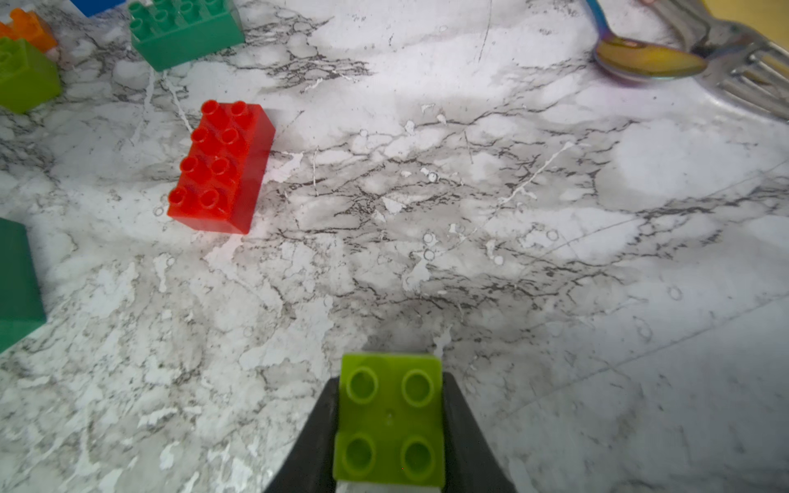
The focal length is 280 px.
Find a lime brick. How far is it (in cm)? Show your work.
Position in the image: (390, 425)
Edges: (338, 414), (442, 421)
Size in the image = sqrt((442 - 338)**2 + (421 - 414)**2) = 104 px
Real size ~ 2.9 cm
Distance = focal length * real size / size in the image = 280 * 2.9 / 104 = 7.8 cm
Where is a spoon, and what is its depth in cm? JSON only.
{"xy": [637, 60], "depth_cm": 13.5}
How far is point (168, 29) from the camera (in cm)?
15.8
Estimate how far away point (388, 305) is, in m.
0.12
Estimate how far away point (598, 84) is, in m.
0.15
